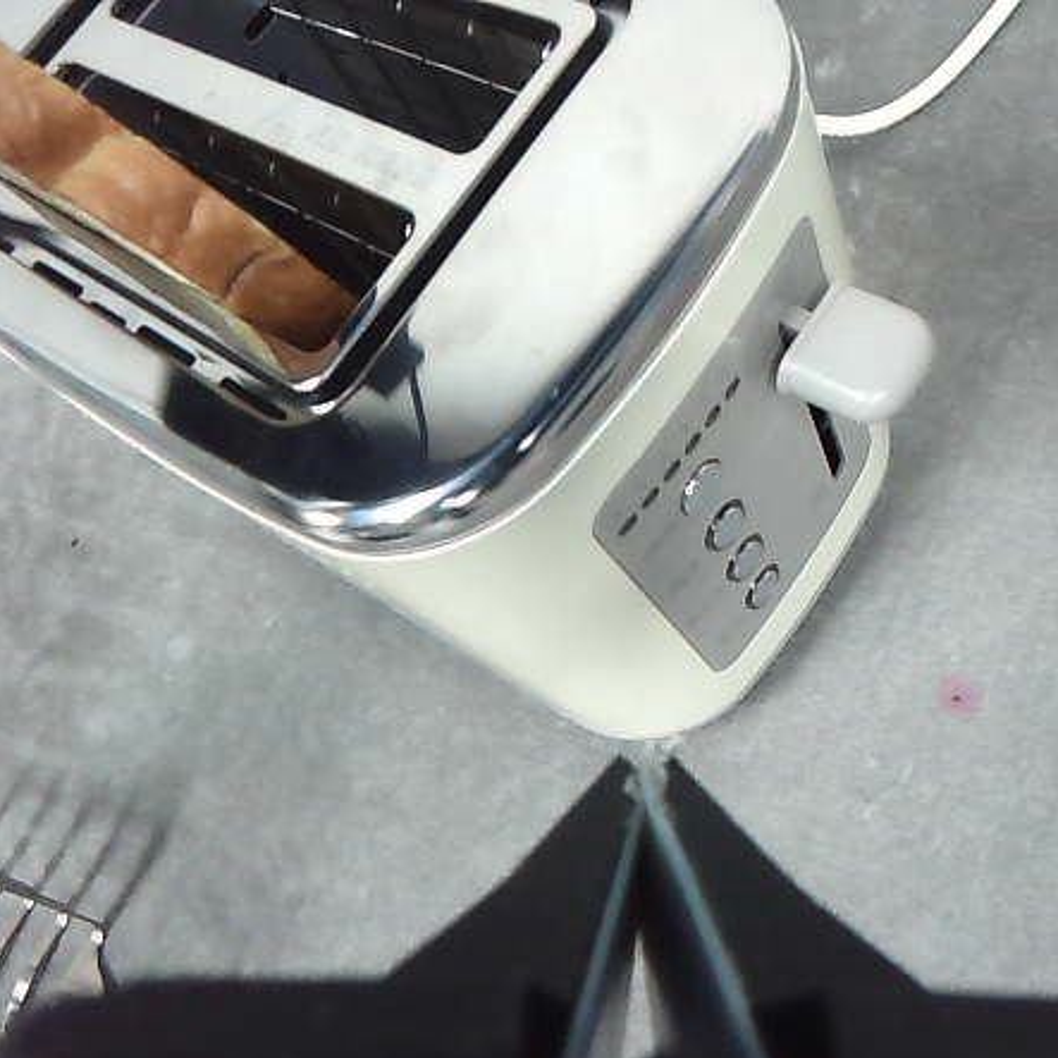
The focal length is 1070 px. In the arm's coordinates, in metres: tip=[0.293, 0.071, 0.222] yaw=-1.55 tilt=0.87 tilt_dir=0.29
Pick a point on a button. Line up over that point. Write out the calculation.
Button: pixel (853, 354)
Spot straight below the gripper: (873, 967)
Error right in the picture ≈ 0.022 m
Error up in the picture ≈ 0.113 m
Picture right, in the arm's axes = (cos(yaw), sin(yaw)) = (cos(-1.55), sin(-1.55)) = (0.021, -1.000)
Picture up, in the arm's axes = (-sin(yaw), cos(yaw)) = (1.000, 0.021)
Move = error right × picture right + error up × picture up = 0.022 × (0.021, -1.000) + 0.113 × (1.000, 0.021) = (0.113, -0.020) m
Goal = tip + move = (0.293, 0.071) + (0.113, -0.020) = (0.406, 0.051) m
Length of the move = √(0.113² + (-0.020)²) = 0.115 m
Already lined up (within 0.02 m)? 0.115 ≥ 0.02, so no
